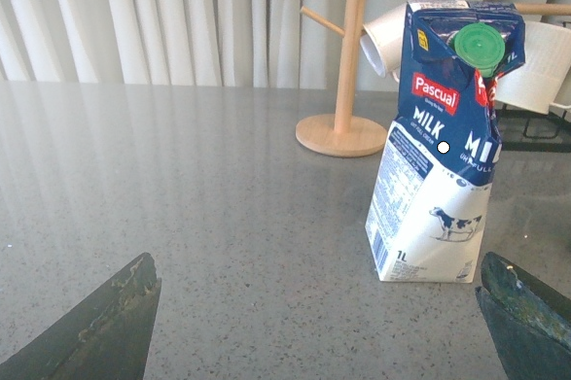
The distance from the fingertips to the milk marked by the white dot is 7 inches.
